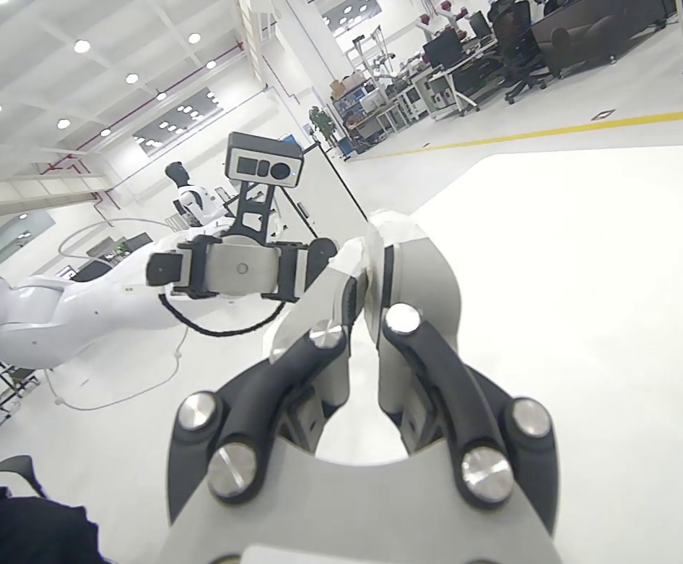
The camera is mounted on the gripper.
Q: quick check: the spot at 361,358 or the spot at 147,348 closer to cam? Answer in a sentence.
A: That's the spot at 361,358.
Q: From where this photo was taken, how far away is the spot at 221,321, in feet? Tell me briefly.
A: About 11.6 ft from the camera.
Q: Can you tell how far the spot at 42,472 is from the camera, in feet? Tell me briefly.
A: About 9.4 ft from the camera.
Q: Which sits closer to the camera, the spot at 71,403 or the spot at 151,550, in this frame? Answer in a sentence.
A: That's the spot at 151,550.
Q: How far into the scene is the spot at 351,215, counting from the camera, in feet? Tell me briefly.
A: 7.8 ft or so.
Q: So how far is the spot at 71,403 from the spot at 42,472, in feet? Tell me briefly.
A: ~4.2 ft
